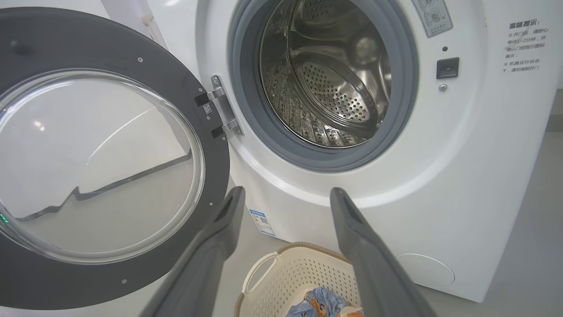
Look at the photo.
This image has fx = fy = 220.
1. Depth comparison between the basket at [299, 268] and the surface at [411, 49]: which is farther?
The basket at [299, 268] is farther.
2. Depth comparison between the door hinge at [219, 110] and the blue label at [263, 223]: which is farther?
The blue label is farther.
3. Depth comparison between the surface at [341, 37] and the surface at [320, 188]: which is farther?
The surface at [341, 37] is farther.
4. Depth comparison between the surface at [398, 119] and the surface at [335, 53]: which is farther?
The surface at [335, 53] is farther.
